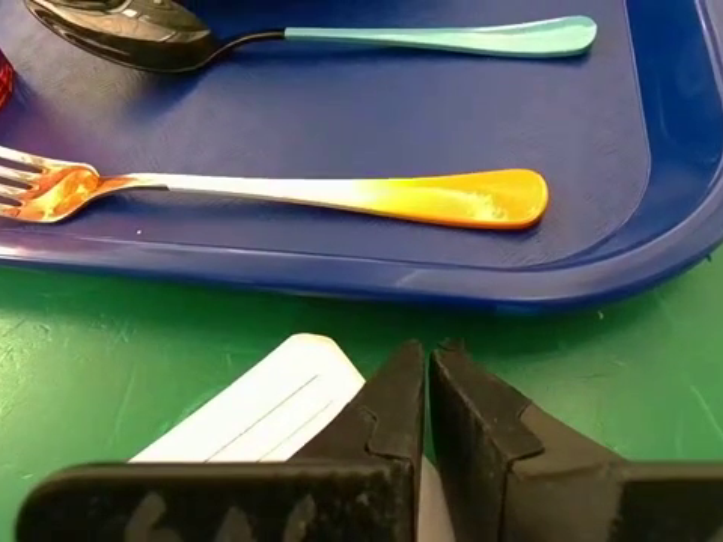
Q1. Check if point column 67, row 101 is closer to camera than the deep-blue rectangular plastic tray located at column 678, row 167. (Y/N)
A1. N.

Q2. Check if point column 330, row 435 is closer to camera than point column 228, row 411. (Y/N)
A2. Y.

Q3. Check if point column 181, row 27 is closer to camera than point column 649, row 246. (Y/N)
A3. N.

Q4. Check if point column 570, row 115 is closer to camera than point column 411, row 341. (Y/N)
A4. N.

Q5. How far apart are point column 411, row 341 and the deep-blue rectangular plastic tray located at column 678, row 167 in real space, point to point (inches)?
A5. 3.2

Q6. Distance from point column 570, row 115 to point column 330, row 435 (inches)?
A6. 4.9

